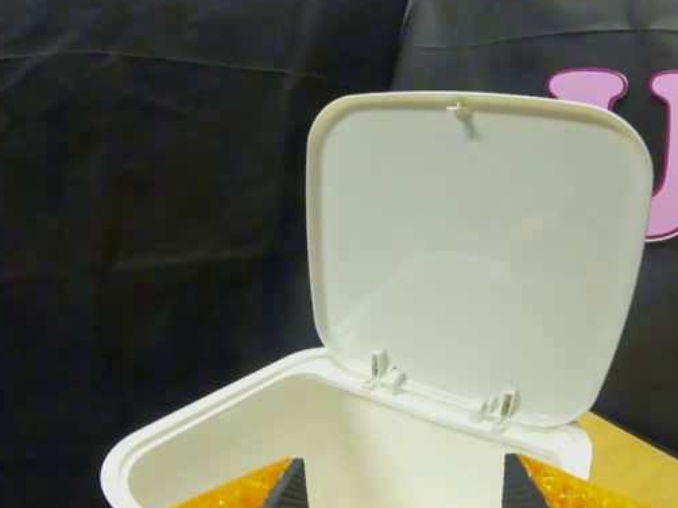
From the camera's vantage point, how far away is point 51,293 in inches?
26.14

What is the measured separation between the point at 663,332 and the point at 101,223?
918mm

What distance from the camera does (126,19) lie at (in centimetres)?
64.9

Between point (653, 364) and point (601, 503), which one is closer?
point (601, 503)

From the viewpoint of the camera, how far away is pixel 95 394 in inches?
28.28

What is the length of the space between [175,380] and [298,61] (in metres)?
0.762

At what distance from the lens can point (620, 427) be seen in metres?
0.521

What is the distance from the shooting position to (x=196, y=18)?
0.716 meters

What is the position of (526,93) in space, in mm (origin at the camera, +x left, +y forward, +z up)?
(-303, 664, 321)

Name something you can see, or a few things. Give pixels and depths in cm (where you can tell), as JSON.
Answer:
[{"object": "black cloth wall", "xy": [90, 192], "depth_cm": 68.4}, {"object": "white plastic desktop garbage bin", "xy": [185, 454]}]

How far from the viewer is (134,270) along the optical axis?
0.744m

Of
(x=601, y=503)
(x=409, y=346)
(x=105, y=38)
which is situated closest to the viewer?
(x=601, y=503)

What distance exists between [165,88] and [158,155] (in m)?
0.144

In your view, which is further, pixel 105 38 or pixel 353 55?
pixel 353 55

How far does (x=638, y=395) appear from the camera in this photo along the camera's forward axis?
0.521 metres

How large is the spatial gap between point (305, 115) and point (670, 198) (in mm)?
685

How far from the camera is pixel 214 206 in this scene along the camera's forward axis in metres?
0.809

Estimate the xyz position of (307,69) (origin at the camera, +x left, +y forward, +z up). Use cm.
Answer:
(7.4, 85.3, 43.8)
